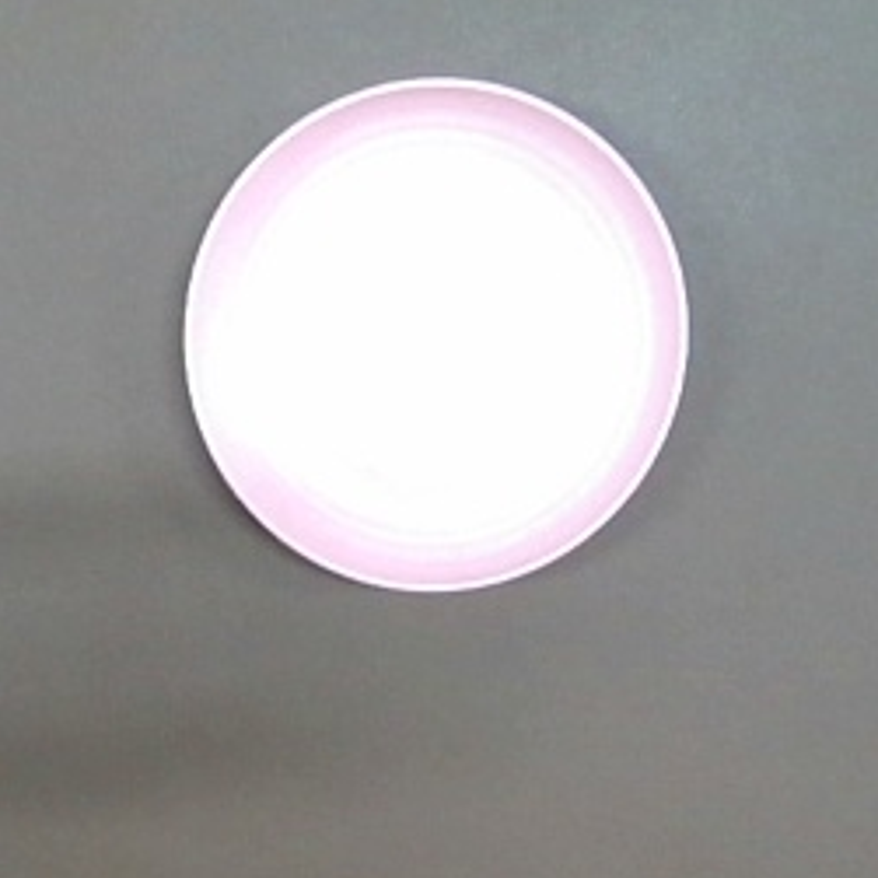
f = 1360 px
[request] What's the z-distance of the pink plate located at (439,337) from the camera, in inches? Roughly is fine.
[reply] 21 inches
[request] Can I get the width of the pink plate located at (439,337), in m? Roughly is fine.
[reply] 0.20 metres
